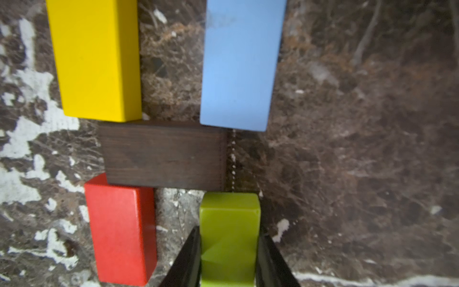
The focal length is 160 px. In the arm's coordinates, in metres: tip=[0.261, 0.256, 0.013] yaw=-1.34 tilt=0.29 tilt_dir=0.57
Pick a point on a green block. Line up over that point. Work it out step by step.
Green block: at (230, 211)
Spot straight below the gripper: (228, 235)
Gap right in the image ≈ 0.003 m
Gap up in the image ≈ 0.024 m
Image right, in the arm's axes = (cos(yaw), sin(yaw)) = (cos(-1.34), sin(-1.34)) = (0.229, -0.973)
Image up, in the arm's axes = (-sin(yaw), cos(yaw)) = (0.973, 0.229)
Move = gap right × image right + gap up × image up = 0.003 × (0.229, -0.973) + 0.024 × (0.973, 0.229) = (0.024, 0.003) m
Goal = tip + move = (0.261, 0.256) + (0.024, 0.003) = (0.285, 0.259) m
Length of the move = √(0.024² + 0.003²) = 0.024 m
Lined up to begin with (within 0.02 m)? 0.024 ≥ 0.02, so no
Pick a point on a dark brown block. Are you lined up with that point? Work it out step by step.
Dark brown block: at (164, 154)
Spot straight below the gripper: (228, 235)
Gap right in the image ≈ -0.029 m
Gap up in the image ≈ 0.049 m
Image right, in the arm's axes = (cos(yaw), sin(yaw)) = (cos(-1.34), sin(-1.34)) = (0.229, -0.973)
Image up, in the arm's axes = (-sin(yaw), cos(yaw)) = (0.973, 0.229)
Move = gap right × image right + gap up × image up = -0.029 × (0.229, -0.973) + 0.049 × (0.973, 0.229) = (0.041, 0.039) m
Goal = tip + move = (0.261, 0.256) + (0.041, 0.039) = (0.302, 0.295) m
Length of the move = √(0.041² + 0.039²) = 0.057 m
Lined up (within 0.02 m)? 0.057 ≥ 0.02, so no
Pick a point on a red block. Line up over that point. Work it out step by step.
Red block: at (121, 231)
Spot straight below the gripper: (228, 235)
Gap right in the image ≈ -0.057 m
Gap up in the image ≈ 0.008 m
Image right, in the arm's axes = (cos(yaw), sin(yaw)) = (cos(-1.34), sin(-1.34)) = (0.229, -0.973)
Image up, in the arm's axes = (-sin(yaw), cos(yaw)) = (0.973, 0.229)
Move = gap right × image right + gap up × image up = -0.057 × (0.229, -0.973) + 0.008 × (0.973, 0.229) = (-0.005, 0.057) m
Goal = tip + move = (0.261, 0.256) + (-0.005, 0.057) = (0.256, 0.313) m
Length of the move = √((-0.005)² + 0.057²) = 0.057 m
Lined up to begin with (within 0.02 m)? 0.057 ≥ 0.02, so no
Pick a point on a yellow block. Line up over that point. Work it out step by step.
Yellow block: at (97, 56)
Spot straight below the gripper: (228, 235)
Gap right in the image ≈ -0.053 m
Gap up in the image ≈ 0.089 m
Image right, in the arm's axes = (cos(yaw), sin(yaw)) = (cos(-1.34), sin(-1.34)) = (0.229, -0.973)
Image up, in the arm's axes = (-sin(yaw), cos(yaw)) = (0.973, 0.229)
Move = gap right × image right + gap up × image up = -0.053 × (0.229, -0.973) + 0.089 × (0.973, 0.229) = (0.074, 0.072) m
Goal = tip + move = (0.261, 0.256) + (0.074, 0.072) = (0.335, 0.328) m
Length of the move = √(0.074² + 0.072²) = 0.103 m
Lined up to begin with (within 0.02 m)? 0.103 ≥ 0.02, so no
